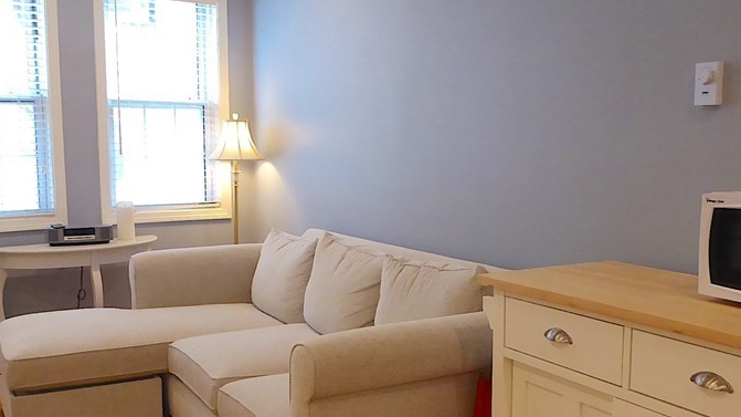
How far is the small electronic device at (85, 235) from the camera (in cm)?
449.8
